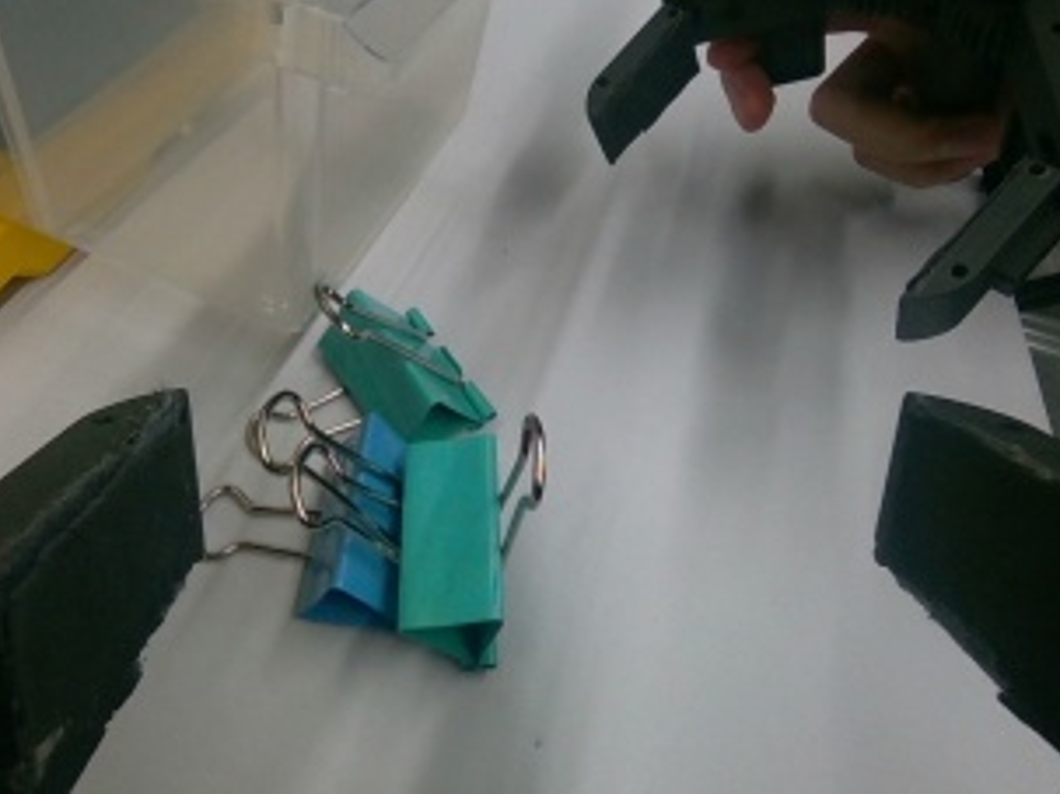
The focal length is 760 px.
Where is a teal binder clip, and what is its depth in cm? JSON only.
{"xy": [453, 550], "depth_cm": 14.6}
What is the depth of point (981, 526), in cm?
7.7
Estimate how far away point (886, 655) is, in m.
0.173
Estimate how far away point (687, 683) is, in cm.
16.3
